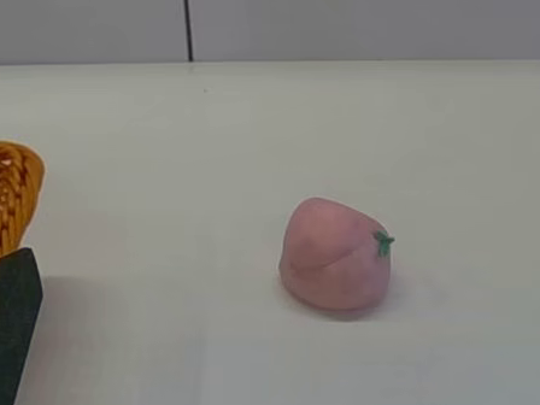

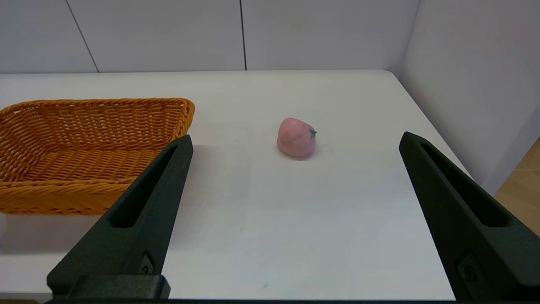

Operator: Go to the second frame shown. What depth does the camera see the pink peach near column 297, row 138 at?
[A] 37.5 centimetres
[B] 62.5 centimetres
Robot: A
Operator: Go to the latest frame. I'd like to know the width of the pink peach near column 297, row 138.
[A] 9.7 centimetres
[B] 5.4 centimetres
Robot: B
